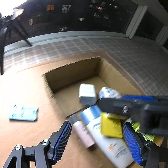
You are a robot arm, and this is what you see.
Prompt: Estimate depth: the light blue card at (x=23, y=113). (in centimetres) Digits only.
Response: 17.6

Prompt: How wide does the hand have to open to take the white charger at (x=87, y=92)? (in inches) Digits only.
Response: 1.5

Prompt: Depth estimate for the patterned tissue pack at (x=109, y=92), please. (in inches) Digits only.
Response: 8.8

